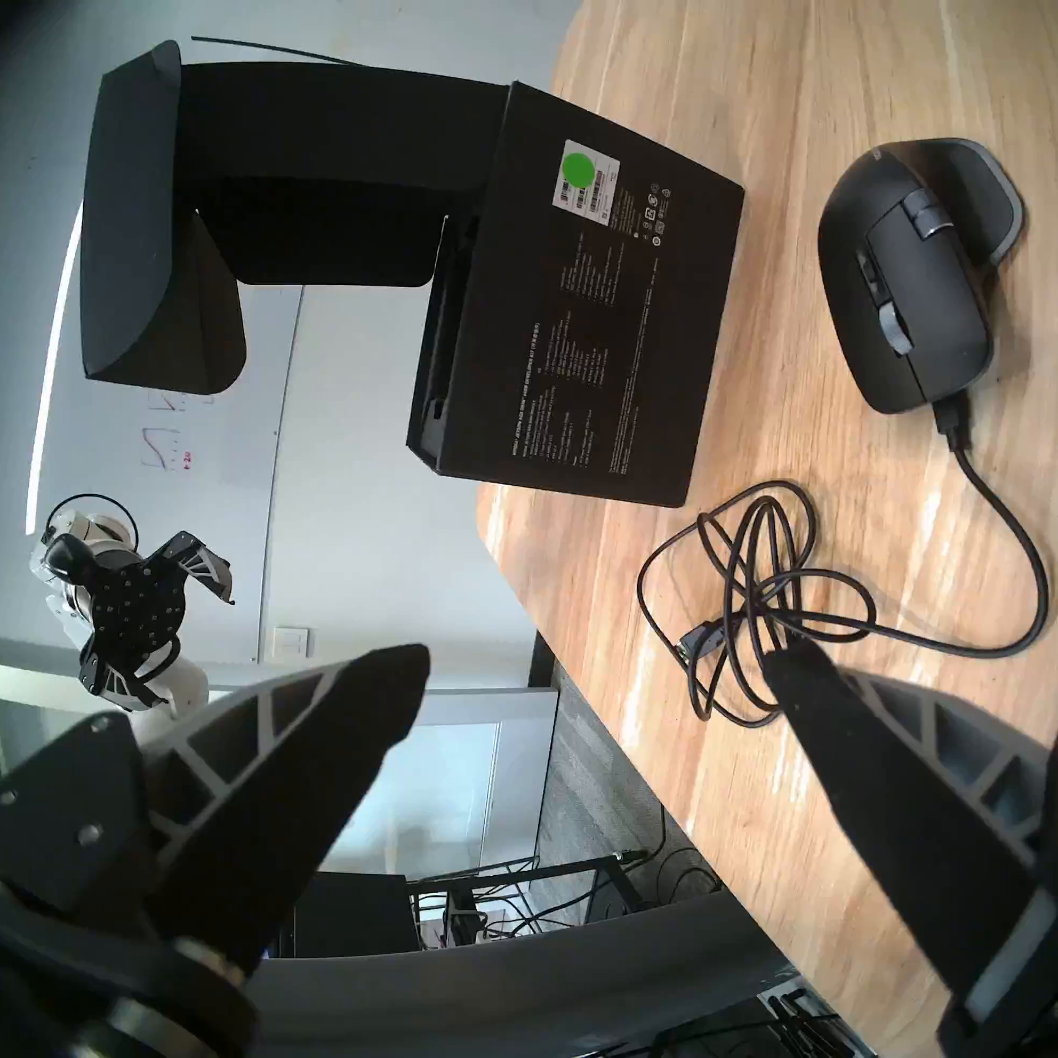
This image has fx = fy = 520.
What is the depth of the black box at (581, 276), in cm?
28.9
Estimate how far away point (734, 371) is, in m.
0.302
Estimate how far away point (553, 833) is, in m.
2.227
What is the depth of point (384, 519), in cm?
200.6
